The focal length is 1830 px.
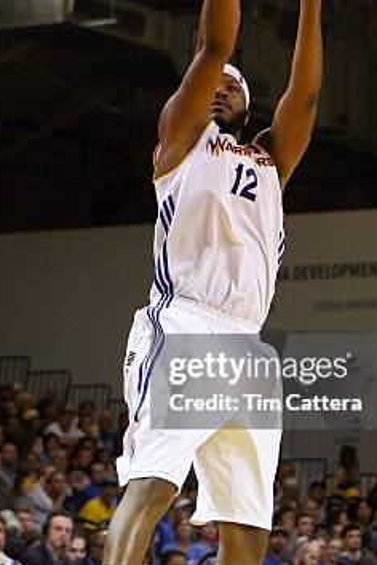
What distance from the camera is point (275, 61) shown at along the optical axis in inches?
1002

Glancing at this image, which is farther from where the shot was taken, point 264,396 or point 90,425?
point 90,425

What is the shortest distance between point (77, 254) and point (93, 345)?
4.74 feet

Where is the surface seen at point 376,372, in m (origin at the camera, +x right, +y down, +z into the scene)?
(2.44, 1.17, 23.86)

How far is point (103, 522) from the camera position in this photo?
1763 cm

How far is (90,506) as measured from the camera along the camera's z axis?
18425 mm

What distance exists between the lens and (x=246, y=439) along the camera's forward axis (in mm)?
5835

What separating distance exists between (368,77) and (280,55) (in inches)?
105

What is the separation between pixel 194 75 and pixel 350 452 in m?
17.7

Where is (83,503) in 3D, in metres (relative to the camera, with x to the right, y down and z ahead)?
(-1.08, 2.28, 19.04)

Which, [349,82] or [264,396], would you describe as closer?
[264,396]

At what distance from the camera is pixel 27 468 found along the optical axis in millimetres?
19399

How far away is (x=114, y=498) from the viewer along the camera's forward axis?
1867 cm

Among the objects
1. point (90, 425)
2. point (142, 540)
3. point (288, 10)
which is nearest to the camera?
point (142, 540)

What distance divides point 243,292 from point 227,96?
26.5 inches

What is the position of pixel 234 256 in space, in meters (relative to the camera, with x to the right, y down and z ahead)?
(0.15, -0.09, 5.92)

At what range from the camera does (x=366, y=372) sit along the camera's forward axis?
23873 mm

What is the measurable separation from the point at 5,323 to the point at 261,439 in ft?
68.5

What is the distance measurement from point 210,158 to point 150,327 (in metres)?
0.58

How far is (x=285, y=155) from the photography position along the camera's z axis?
20.6ft

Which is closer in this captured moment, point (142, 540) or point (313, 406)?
point (142, 540)

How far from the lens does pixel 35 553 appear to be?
14.6 metres

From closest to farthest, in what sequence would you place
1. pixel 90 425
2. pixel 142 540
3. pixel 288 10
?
pixel 142 540 < pixel 90 425 < pixel 288 10
